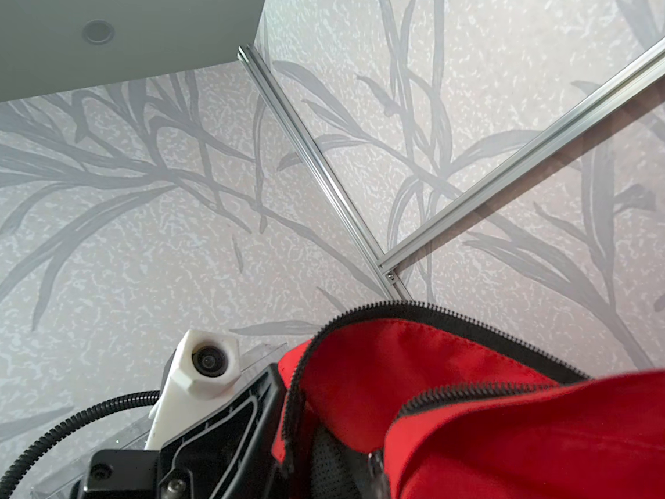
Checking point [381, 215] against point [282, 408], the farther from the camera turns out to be point [381, 215].
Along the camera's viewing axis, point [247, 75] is 94.9 cm out.
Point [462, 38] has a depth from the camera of 55.4 cm.
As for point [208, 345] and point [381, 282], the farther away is point [381, 282].
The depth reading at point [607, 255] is 49.8 cm.
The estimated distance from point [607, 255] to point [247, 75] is 81.6 cm.
